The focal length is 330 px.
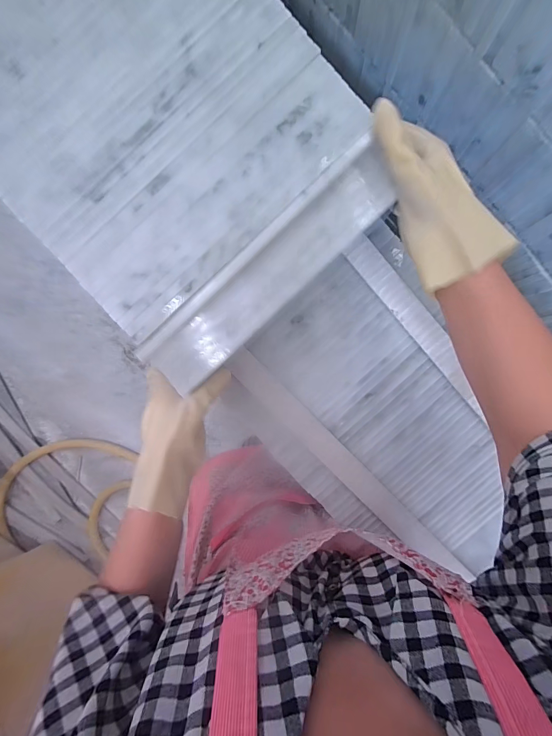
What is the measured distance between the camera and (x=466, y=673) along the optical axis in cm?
16.9

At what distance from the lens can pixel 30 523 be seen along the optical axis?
1204mm

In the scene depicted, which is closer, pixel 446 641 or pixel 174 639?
pixel 446 641

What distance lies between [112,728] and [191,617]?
0.066 metres

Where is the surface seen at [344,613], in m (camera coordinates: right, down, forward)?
(0.046, 0.166, 0.221)

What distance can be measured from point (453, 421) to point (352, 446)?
0.140 metres

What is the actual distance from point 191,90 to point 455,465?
0.522 metres

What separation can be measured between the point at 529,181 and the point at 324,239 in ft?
0.796

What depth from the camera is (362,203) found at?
0.309 metres

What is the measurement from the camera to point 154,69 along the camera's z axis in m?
0.293

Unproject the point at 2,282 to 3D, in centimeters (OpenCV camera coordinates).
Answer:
(-95.8, -29.9, 115.0)

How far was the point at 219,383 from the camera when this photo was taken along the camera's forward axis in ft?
1.105

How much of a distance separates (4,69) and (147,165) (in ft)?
0.474

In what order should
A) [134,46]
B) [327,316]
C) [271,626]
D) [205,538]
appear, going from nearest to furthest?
[271,626], [134,46], [327,316], [205,538]

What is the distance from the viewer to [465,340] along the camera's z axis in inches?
11.67

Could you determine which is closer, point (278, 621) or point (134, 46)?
point (278, 621)

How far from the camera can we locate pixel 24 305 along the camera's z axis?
1171 millimetres

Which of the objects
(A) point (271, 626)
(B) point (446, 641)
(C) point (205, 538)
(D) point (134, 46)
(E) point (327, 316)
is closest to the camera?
(B) point (446, 641)

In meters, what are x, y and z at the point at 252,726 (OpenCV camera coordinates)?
(-0.012, 0.178, 0.163)

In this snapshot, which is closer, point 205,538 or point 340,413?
point 340,413

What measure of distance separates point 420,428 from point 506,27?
0.400 m

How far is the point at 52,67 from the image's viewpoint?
0.290 meters

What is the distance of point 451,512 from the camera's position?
451 mm
